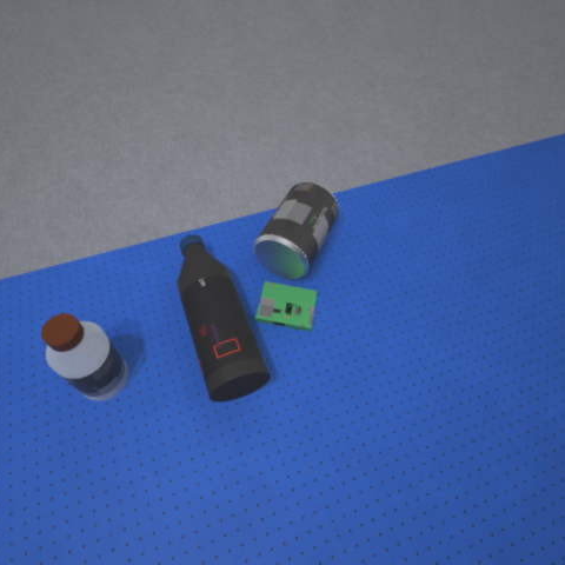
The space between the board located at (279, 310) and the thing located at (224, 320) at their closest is 1.9 centimeters.
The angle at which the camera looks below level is 56°.
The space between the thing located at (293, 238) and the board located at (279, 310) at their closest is 0.9 centimeters.
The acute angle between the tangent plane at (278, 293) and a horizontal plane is 0°.
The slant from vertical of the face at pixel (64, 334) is 89°.
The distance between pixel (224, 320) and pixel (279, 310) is 9.3 centimeters.
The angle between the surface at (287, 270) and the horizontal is 90°.
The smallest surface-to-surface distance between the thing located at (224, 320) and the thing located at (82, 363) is 7.5 centimeters.
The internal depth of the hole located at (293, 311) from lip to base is 0.4 centimeters.
